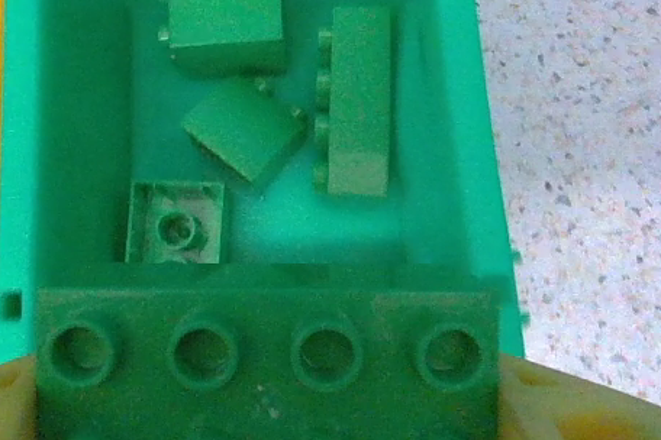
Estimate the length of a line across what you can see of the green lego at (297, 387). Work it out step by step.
True size ~ 6.2 cm
Opposite edges: (38, 385), (496, 389)
Size in the image = sqrt((496 - 38)**2 + (389 - 385)**2) = 458 px
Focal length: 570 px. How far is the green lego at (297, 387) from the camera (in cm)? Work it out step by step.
Depth = focal length * true size / size in the image = 570 * 6.2 / 458 = 7.7 cm
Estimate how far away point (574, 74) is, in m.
0.210
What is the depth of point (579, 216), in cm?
20.2
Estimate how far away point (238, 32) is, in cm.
18.8
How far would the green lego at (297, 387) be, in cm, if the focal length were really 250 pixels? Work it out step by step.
Depth = focal length * true size / size in the image = 250 * 6.2 / 458 = 3.4 cm
